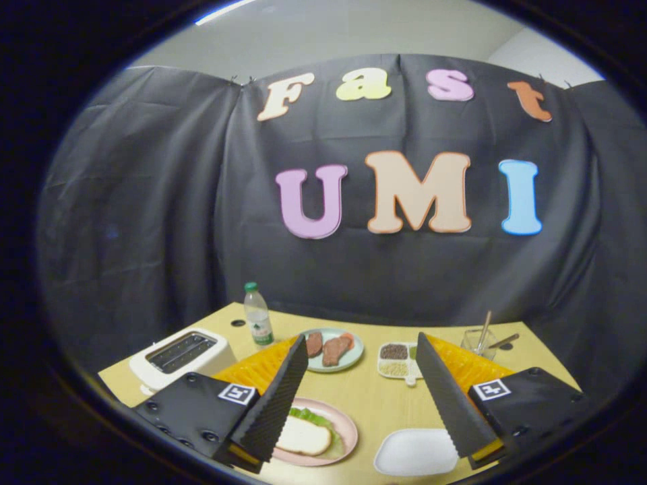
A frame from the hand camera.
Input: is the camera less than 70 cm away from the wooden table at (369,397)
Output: yep
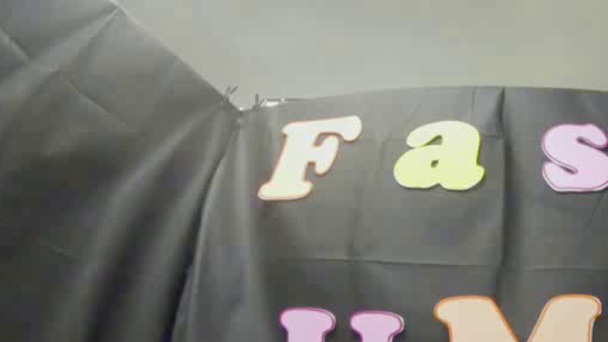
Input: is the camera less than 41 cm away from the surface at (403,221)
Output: nope
